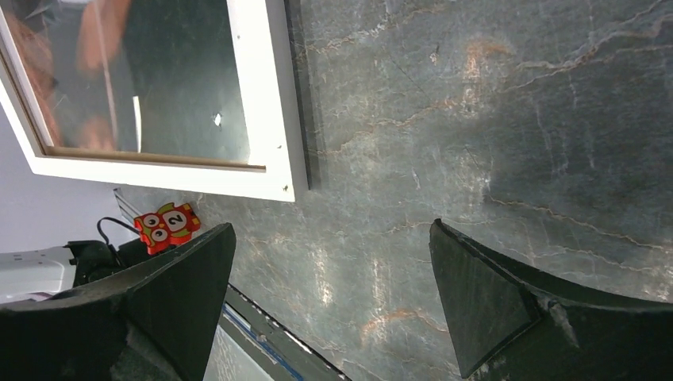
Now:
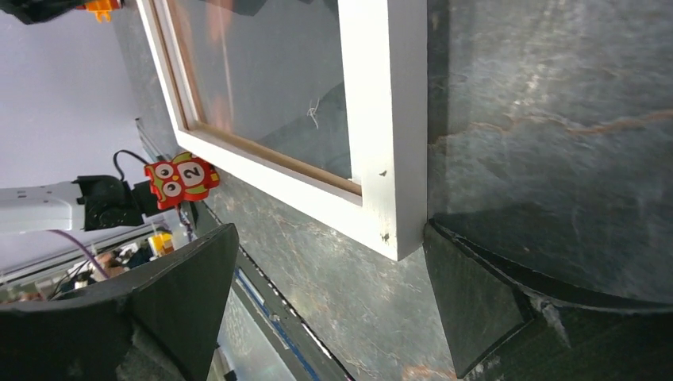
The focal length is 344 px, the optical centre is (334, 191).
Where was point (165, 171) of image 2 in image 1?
[152, 221]
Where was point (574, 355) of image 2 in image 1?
on the gripper
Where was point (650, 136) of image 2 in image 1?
[426, 122]
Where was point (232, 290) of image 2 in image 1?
[221, 326]
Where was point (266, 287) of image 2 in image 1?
[250, 311]
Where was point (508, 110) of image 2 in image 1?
[369, 121]
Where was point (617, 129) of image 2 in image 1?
[414, 121]
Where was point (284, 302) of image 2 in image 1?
[267, 317]
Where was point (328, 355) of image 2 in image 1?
[309, 351]
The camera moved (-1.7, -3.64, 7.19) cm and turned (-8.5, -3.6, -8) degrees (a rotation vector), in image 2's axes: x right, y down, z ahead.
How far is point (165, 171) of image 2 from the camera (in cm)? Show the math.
Same point in image 1: (152, 221)
Lens distortion: small
Without the rotation = (152, 221) rotated by (8.5, 3.6, 8) degrees = (179, 146)
Shift in y = 146 - 171 = -25 px
Pixels from centre = 146 - 191 = -45 px
Depth = (focal length × move down - pixels from centre × move ahead) / shift = (344 × (-3.64) - (-45) × 7.19) / (-25) = (-1252.16 - (-323.55)) / (-25) = -928.61 / (-25) = 37.1 cm
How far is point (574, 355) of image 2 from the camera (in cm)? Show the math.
Same point in image 1: it moves with the camera, so can't triangulate
Depth by eye ≈ 5.9 cm
